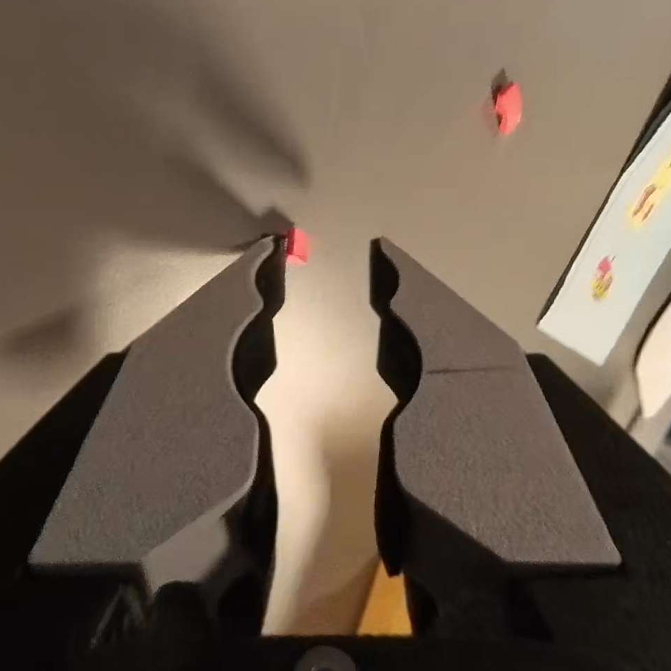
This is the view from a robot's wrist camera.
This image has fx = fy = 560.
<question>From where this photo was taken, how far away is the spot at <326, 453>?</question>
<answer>Looks like 21.6 centimetres.</answer>
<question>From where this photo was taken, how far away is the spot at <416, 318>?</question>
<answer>Looks like 10.4 centimetres.</answer>
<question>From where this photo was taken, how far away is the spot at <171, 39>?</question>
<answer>Looks like 11.1 centimetres.</answer>
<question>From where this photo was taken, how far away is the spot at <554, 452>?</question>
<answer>Looks like 7.9 centimetres.</answer>
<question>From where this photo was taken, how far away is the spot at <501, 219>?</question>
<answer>Looks like 22.4 centimetres.</answer>
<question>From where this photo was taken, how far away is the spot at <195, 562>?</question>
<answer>Looks like 6.9 centimetres.</answer>
